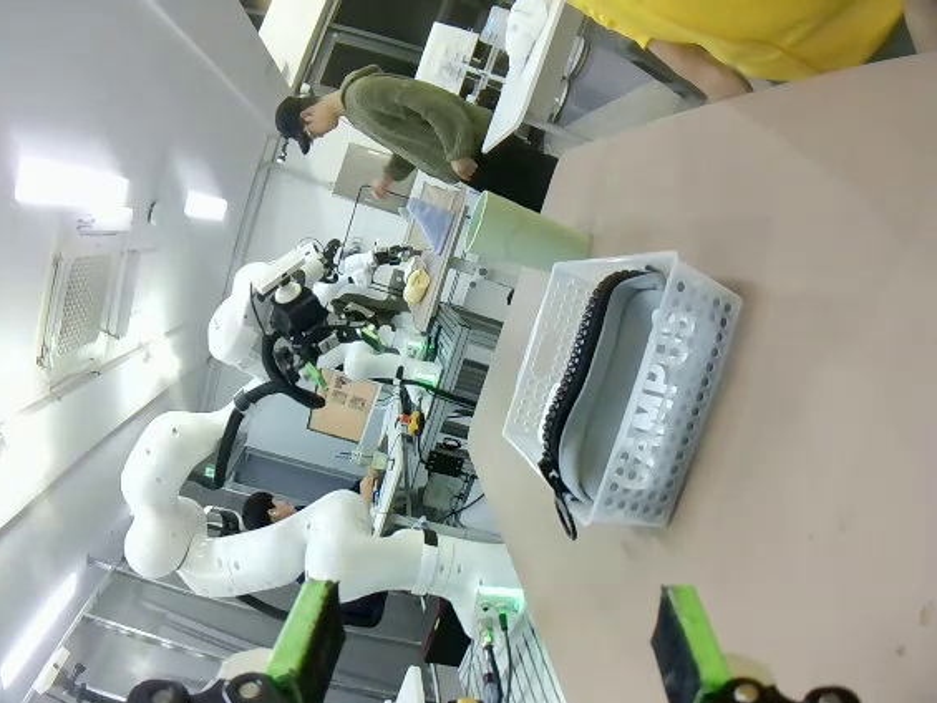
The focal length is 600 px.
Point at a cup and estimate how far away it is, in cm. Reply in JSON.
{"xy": [519, 224], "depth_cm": 73.8}
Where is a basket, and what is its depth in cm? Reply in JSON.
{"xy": [660, 465], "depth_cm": 43.4}
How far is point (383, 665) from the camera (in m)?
2.933
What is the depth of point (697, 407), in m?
0.426
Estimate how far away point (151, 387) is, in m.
3.609
